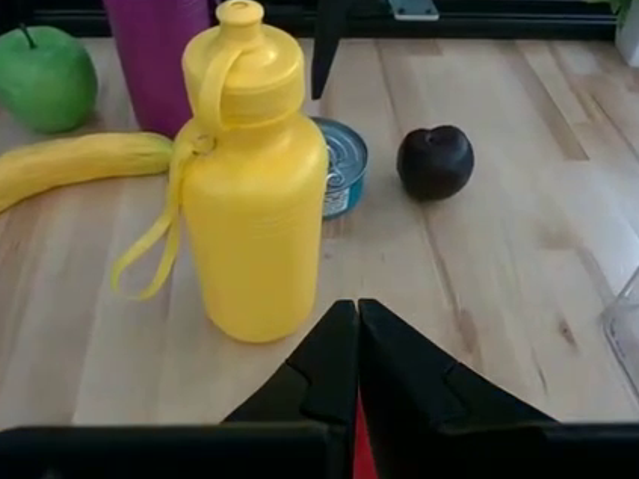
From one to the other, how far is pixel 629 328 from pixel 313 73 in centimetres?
26.7

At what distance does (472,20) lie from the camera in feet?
1.796

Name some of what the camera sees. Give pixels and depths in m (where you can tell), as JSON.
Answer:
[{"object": "small tin can", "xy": [337, 165]}, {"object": "dark plum", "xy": [434, 162], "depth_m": 0.358}]

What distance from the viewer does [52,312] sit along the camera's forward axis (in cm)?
31.2

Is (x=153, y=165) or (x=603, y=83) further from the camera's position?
(x=603, y=83)

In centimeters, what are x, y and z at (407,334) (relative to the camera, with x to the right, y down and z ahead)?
(1.5, 1.7, 8.5)

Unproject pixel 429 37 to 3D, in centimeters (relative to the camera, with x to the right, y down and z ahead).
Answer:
(12.3, -22.6, 54.9)

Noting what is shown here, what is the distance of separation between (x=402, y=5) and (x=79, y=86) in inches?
13.74

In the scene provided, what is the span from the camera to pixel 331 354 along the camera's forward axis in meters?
0.077

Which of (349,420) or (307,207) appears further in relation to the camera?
(307,207)

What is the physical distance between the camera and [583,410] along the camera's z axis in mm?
290

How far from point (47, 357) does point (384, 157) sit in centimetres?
29.0

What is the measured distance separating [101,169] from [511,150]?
34.3cm

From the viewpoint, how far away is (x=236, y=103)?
18.0cm

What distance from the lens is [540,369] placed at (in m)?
0.305

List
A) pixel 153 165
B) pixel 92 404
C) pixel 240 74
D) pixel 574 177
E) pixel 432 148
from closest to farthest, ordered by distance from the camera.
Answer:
pixel 240 74, pixel 92 404, pixel 432 148, pixel 153 165, pixel 574 177

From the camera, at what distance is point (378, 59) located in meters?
0.517

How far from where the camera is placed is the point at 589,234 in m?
0.378
